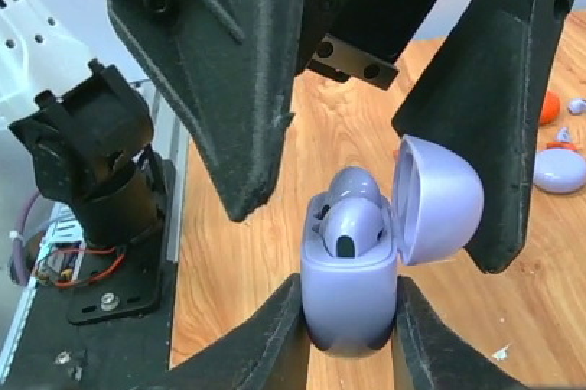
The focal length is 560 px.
- Camera distance of the charging case located at (430, 218) (inches)? Tell me briefly.
- About 4.3 inches.
- If you measured straight from the earbud located at (354, 223) to the charging case located at (430, 218) with a ruler, what would you get (inches)? Tell me briefly.
- About 0.6 inches.
- How wide should I open the fingers to get around the earbud located at (354, 223) (inches)? Answer in a sentence.
- I'd say 0.5 inches.
